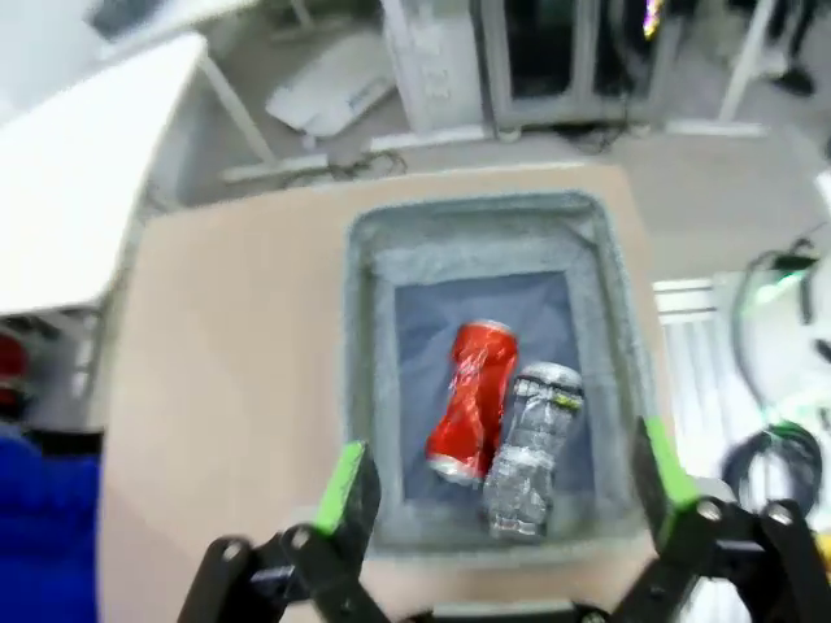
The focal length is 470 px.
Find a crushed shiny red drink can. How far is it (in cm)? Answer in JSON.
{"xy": [462, 444], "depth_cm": 34.9}
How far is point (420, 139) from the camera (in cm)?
166.7
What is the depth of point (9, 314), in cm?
54.6
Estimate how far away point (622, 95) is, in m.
1.44
